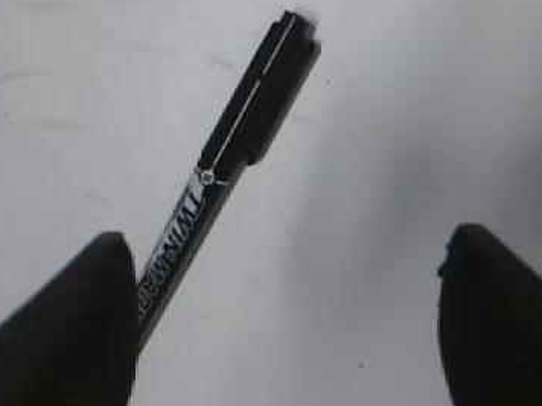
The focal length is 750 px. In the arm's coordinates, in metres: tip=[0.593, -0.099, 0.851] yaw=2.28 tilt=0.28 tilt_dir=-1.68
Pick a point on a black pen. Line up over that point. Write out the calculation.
Black pen: at (268, 88)
Going straight down, the gripper lands at: (336, 181)
Offset right in the image ≈ -0.016 m
Offset up in the image ≈ 0.023 m
Image right, in the arm's axes = (cos(yaw), sin(yaw)) = (cos(2.28), sin(2.28)) = (-0.651, 0.759)
Image up, in the arm's axes = (-sin(yaw), cos(yaw)) = (-0.759, -0.651)
Move = offset right * image right + offset up * image up = -0.016 * (-0.651, 0.759) + 0.023 * (-0.759, -0.651) = (-0.007, -0.027) m
New position = tip + move = (0.593, -0.099) + (-0.007, -0.027) = (0.586, -0.126) m
Distance to move = sqrt((-0.007)^2 + (-0.027)^2) = 0.028 m
Lined up to begin with (within 0.02 m)? 0.028 >= 0.02, so no
